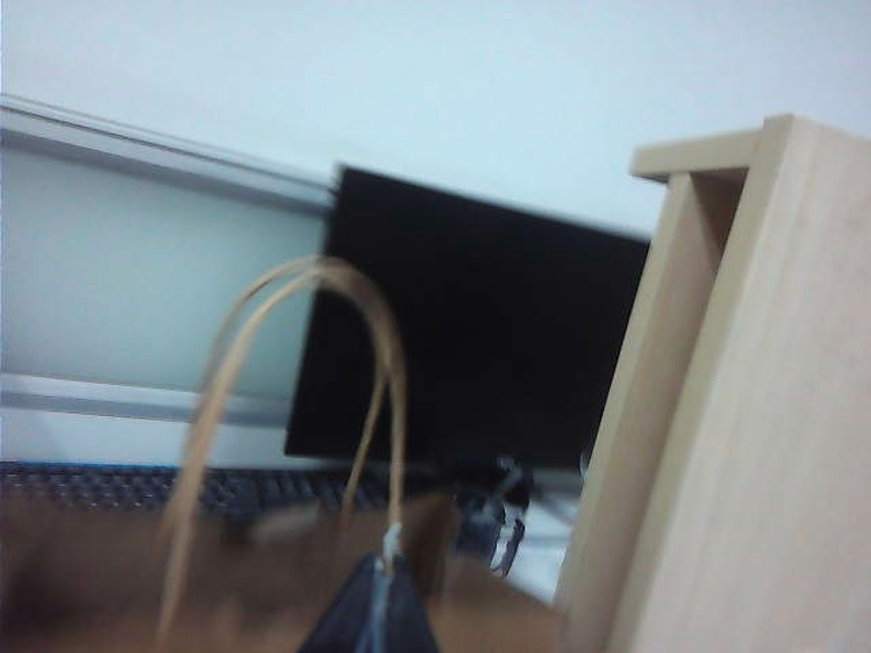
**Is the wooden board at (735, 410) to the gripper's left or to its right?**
Easy: right.

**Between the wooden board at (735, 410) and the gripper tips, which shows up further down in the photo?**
In the photo, the gripper tips appear further down.

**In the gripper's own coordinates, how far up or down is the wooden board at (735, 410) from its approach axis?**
It's 2.4in down.

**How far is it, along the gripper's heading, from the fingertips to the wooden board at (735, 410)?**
About 5.0in.

